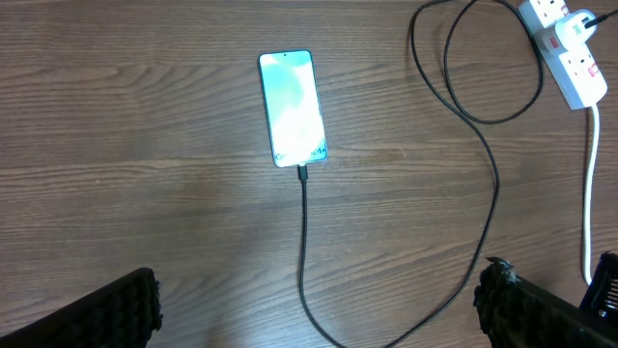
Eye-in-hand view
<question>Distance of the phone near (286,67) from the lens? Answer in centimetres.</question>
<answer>It's about 43.7 centimetres away.</answer>
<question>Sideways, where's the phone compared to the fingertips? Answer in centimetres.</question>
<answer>I'd say 3.3 centimetres to the left.</answer>
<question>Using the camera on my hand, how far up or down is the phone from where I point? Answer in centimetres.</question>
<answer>Just 1.4 centimetres up.</answer>
